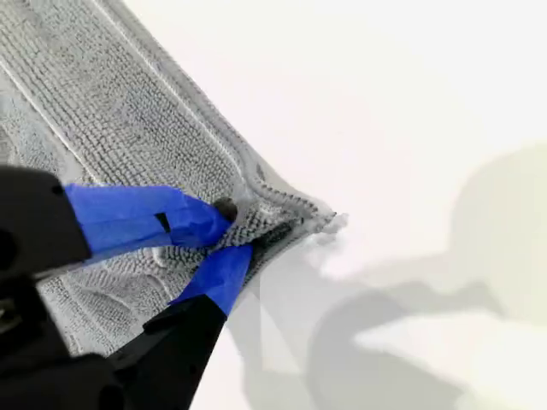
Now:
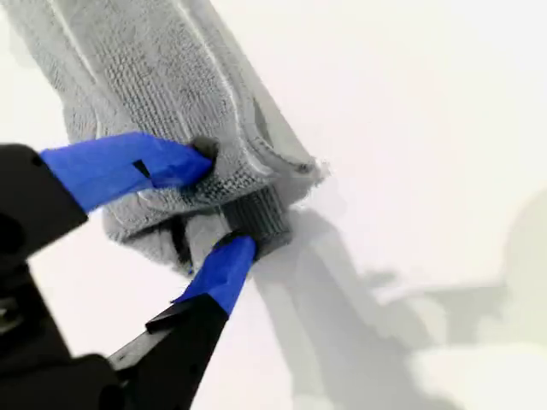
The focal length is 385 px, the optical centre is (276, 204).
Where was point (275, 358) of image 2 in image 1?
out of view
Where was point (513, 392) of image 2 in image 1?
out of view
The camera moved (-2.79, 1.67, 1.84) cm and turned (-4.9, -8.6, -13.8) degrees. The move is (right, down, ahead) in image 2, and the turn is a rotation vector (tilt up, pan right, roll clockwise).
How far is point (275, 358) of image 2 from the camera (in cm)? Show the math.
In image 1: out of view, so can't triangulate
Estimated depth: about 17.2 cm
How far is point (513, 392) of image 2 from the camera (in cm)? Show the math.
In image 1: out of view, so can't triangulate
Estimated depth: about 12.4 cm
